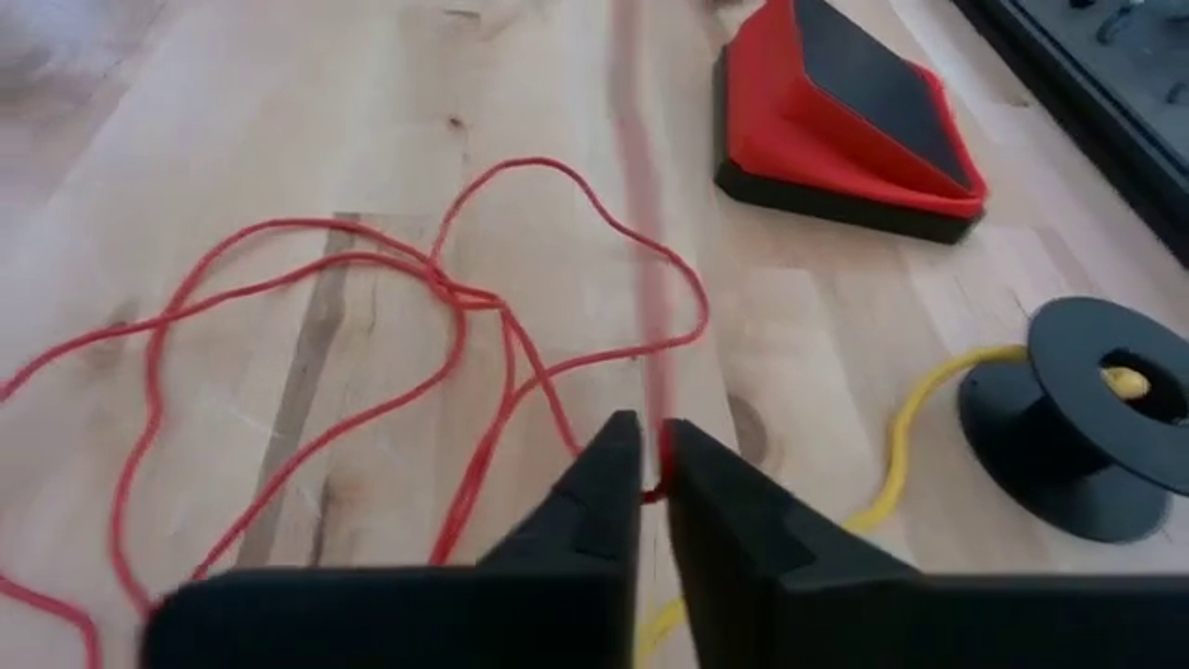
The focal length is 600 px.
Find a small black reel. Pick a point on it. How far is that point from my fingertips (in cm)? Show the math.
Where the fingertips would meet: pixel (655, 440), depth: about 10.9 cm
Small black reel: pixel (1124, 463), depth: about 15.4 cm
Forward = object depth - fingertip depth = 15.4 - 10.9 = 4.5 cm
Right of the fingertips: about 12.6 cm
Down from the fingertips: about 1.4 cm
Straight-line distance = sqrt(forward^2 + right^2 + down^2) = sqrt(4.5^2 + 12.6^2 + 1.4^2) = 13.5 cm
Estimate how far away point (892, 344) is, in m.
0.21
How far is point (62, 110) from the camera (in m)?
0.23
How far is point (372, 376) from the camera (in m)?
0.18
